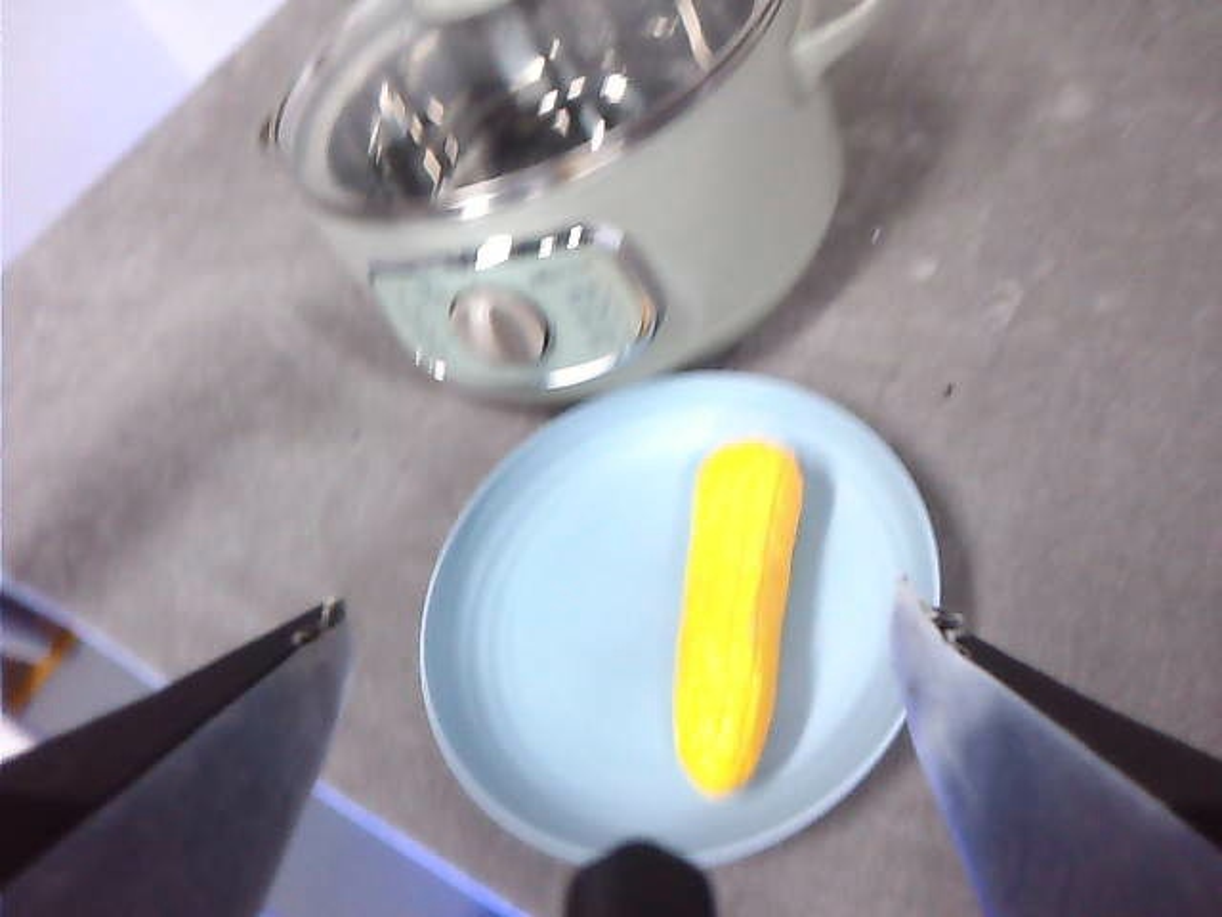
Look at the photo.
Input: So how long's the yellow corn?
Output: 127 millimetres
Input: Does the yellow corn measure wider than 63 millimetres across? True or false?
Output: false
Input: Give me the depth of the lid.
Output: 457 millimetres
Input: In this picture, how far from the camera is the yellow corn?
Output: 319 millimetres
